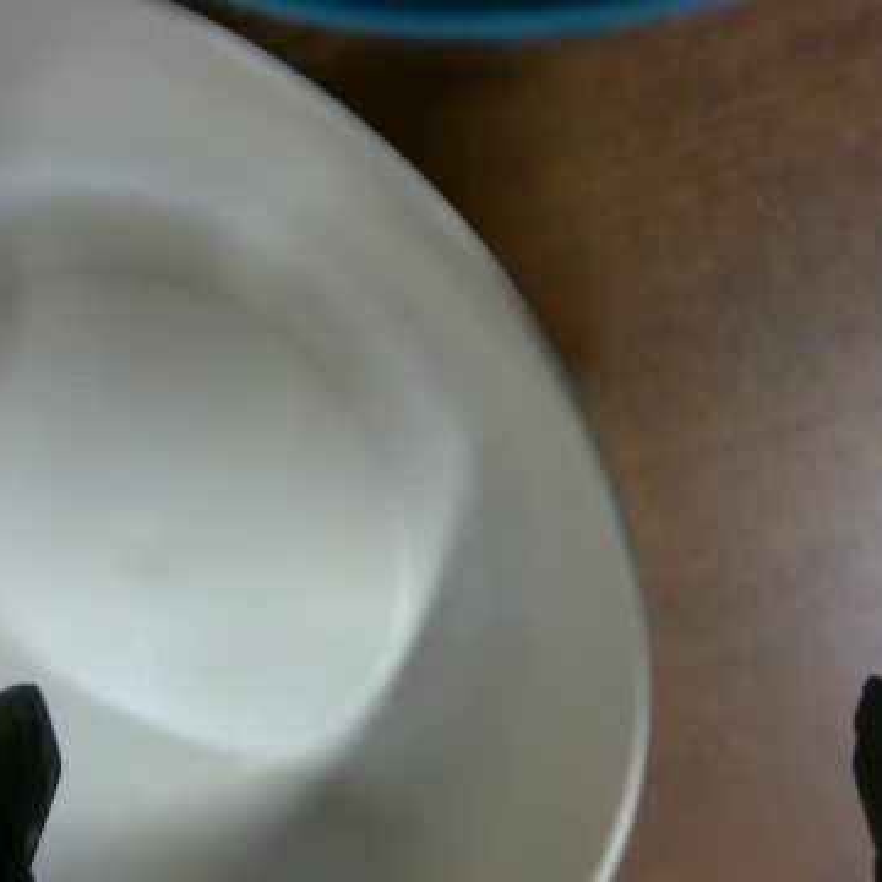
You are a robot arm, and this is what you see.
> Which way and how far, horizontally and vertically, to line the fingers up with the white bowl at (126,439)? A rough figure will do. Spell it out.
left: seven centimetres, then up: zero centimetres
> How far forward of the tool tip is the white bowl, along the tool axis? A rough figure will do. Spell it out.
eight centimetres
